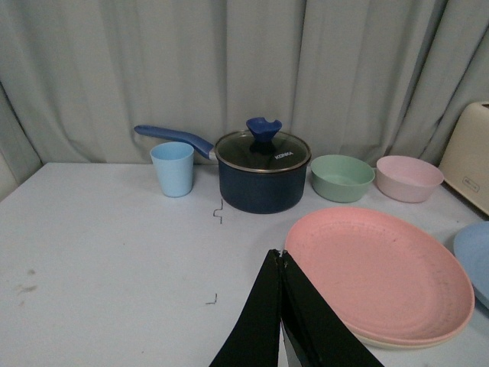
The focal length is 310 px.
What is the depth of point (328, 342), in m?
0.063
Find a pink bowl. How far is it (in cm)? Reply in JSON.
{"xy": [418, 173], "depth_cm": 62.3}
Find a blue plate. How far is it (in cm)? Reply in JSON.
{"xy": [471, 242], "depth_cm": 45.6}
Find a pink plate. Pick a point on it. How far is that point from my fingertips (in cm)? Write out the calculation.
Where the fingertips would meet: at (271, 252), depth ≈ 10.2 cm
Pink plate: at (393, 283), depth ≈ 39.4 cm
Ahead = object depth - fingertip depth = 39.4 - 10.2 = 29.2 cm
Right of the fingertips ≈ 18.5 cm
Down from the fingertips ≈ 10.3 cm
Distance = √(ahead² + right² + down²) = √(29.2² + 18.5² + 10.3²) = 36.1 cm
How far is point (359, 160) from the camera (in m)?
0.613
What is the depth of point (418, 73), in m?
0.565
